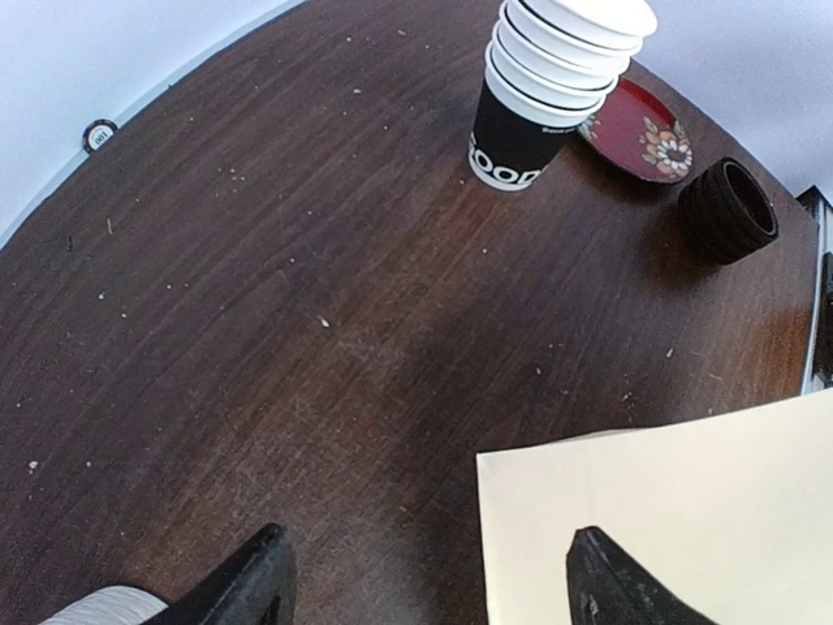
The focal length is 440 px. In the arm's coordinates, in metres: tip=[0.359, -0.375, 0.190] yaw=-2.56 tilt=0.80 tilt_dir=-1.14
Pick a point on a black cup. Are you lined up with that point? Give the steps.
Black cup: pixel (726, 215)
Where the gripper would land, going straight down: (390, 509)
Error right in the image ~ 0.273 m
Error up in the image ~ 0.217 m
Image right, in the arm's axes = (cos(yaw), sin(yaw)) = (cos(-2.56), sin(-2.56)) = (-0.836, -0.549)
Image up, in the arm's axes = (-sin(yaw), cos(yaw)) = (0.549, -0.836)
Move = error right * image right + error up * image up = 0.273 * (-0.836, -0.549) + 0.217 * (0.549, -0.836) = (-0.109, -0.331) m
Target = tip + move = (0.359, -0.375) + (-0.109, -0.331) = (0.250, -0.706) m
Length of the move = sqrt((-0.109)**2 + (-0.331)**2) = 0.348 m
Lined up (within 0.02 m)? 0.348 >= 0.02, so no
